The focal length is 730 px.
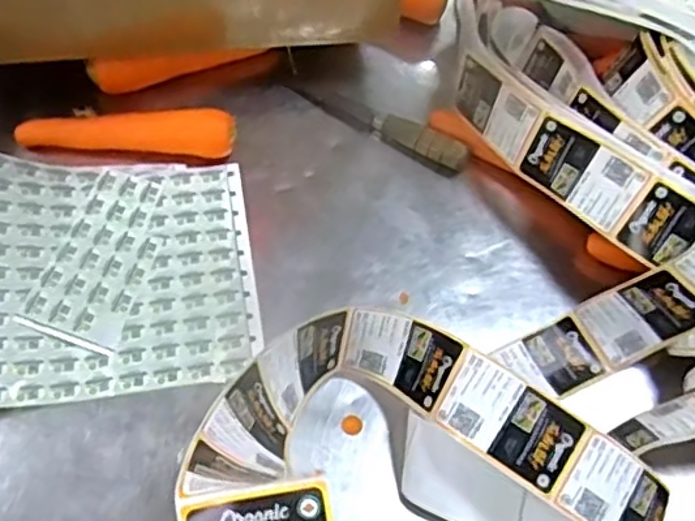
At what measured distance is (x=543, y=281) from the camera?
2.183ft

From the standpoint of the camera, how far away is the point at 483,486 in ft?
1.828

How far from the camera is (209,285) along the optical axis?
0.632 meters

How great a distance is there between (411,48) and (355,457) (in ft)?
1.408

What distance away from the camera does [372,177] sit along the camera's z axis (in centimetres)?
69.7

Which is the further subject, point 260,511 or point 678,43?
point 678,43

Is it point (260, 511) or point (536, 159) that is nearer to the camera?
point (260, 511)

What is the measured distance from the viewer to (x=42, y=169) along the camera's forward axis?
0.664 m

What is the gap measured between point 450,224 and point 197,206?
23.5 centimetres

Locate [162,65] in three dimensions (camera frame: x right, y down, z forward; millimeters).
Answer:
(-183, -193, 719)

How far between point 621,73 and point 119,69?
1.493 feet

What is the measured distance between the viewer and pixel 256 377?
0.484 metres

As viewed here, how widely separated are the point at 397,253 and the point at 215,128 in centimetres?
20.0

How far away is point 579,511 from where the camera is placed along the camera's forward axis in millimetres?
505

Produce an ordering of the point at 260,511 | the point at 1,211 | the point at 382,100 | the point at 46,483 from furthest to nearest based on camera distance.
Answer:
1. the point at 382,100
2. the point at 1,211
3. the point at 46,483
4. the point at 260,511

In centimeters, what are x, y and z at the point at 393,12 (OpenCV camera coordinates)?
(4.3, -23.5, 69.3)

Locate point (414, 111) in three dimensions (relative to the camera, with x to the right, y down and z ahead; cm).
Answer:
(6.7, -15.0, 73.9)

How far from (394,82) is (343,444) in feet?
1.223

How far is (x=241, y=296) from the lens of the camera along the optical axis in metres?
0.629

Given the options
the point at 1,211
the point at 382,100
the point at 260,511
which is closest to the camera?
the point at 260,511

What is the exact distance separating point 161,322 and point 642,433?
388mm

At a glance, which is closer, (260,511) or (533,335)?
(260,511)

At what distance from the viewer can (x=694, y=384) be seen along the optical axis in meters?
0.579
